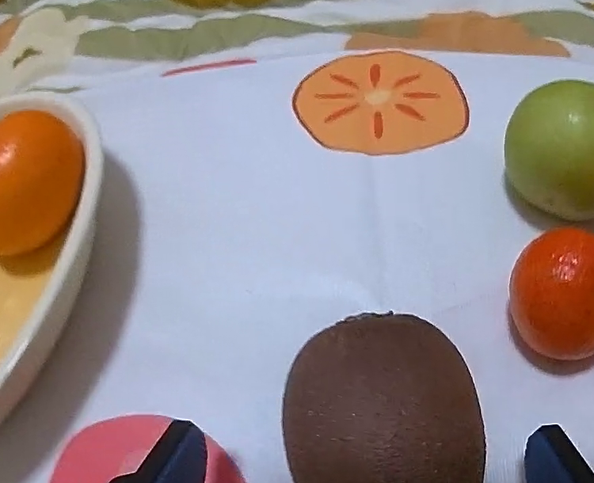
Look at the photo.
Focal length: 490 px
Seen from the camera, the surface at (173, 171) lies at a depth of 8.3 inches.
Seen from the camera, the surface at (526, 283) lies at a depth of 4.9 inches.
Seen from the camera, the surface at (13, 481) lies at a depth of 5.2 inches.
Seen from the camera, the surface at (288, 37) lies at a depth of 24.0 inches.
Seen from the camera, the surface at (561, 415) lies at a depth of 4.9 inches.
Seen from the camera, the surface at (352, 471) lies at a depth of 3.8 inches.
